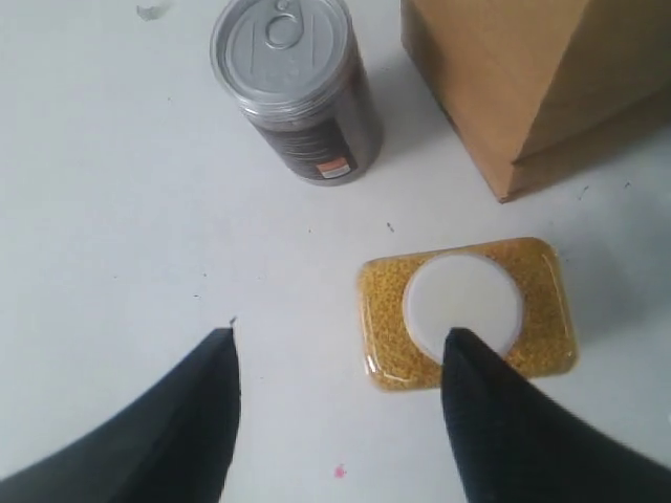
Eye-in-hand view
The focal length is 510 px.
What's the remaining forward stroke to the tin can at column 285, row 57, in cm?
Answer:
17.1 cm
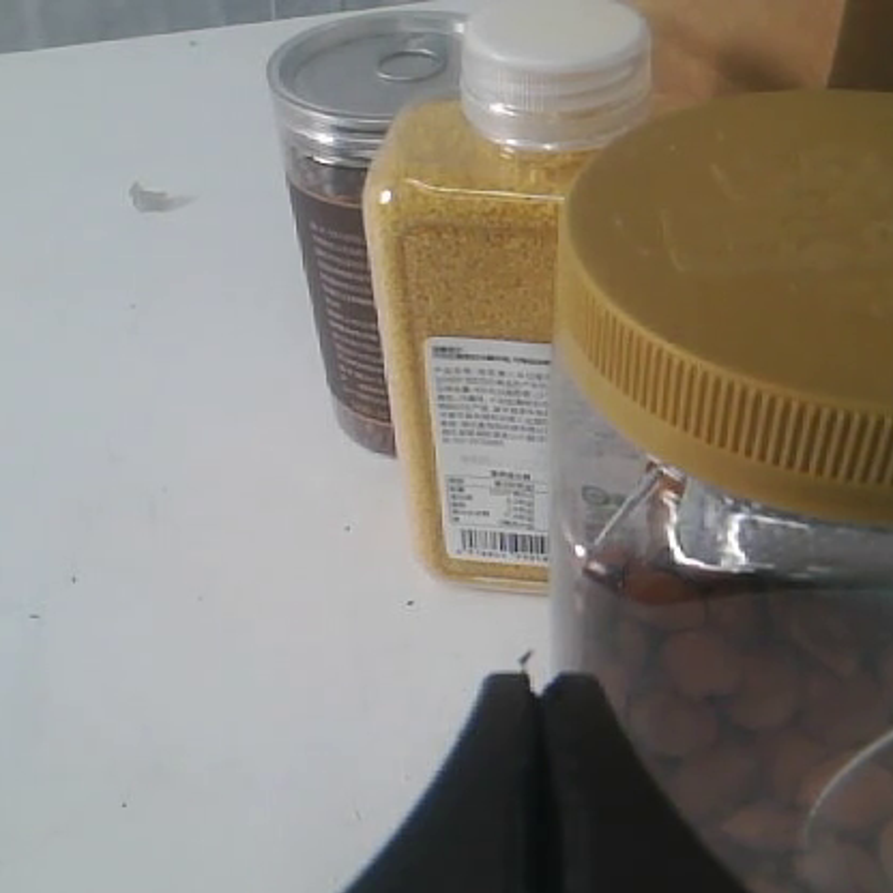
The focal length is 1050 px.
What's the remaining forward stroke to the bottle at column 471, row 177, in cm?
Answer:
12.8 cm
